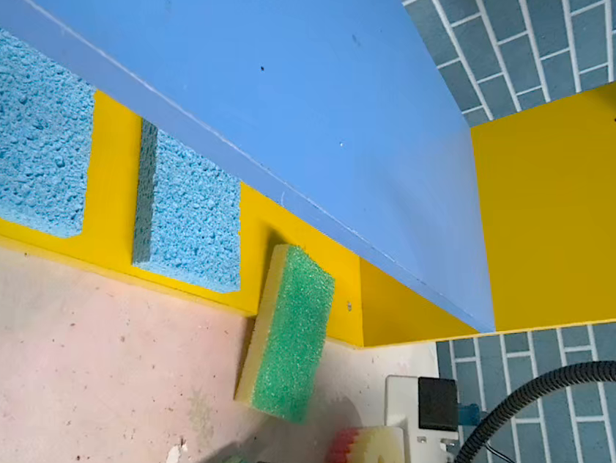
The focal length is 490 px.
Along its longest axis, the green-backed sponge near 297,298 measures 11.7 cm.
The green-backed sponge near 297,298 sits 38.2 cm from the camera.
